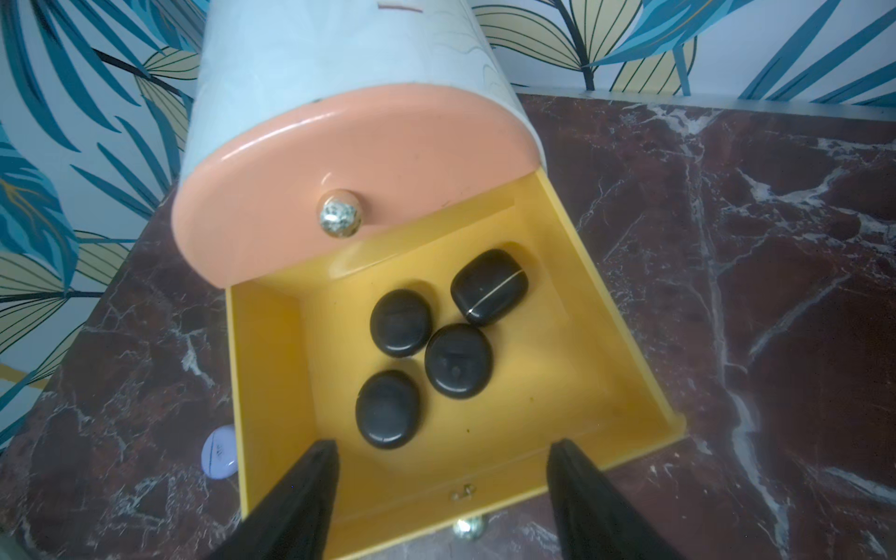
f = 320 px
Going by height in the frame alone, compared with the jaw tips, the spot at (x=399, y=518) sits lower.
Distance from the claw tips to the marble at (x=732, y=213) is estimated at 15.2 inches.
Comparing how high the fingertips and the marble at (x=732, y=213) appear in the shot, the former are lower.
